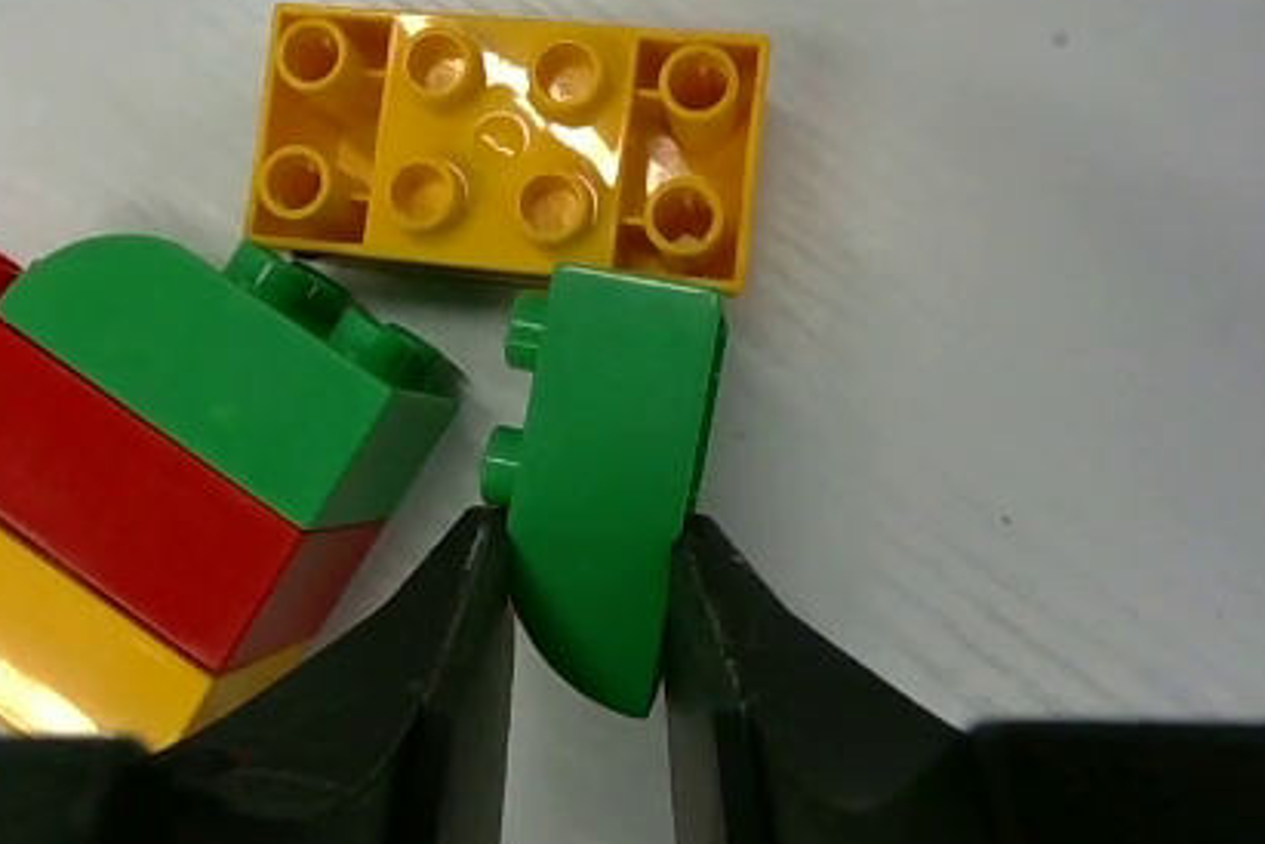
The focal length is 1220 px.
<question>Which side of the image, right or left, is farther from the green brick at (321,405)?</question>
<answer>right</answer>
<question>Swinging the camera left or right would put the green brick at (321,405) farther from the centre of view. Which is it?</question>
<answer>right</answer>
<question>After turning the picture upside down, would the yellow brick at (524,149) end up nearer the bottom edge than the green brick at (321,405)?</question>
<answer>yes</answer>
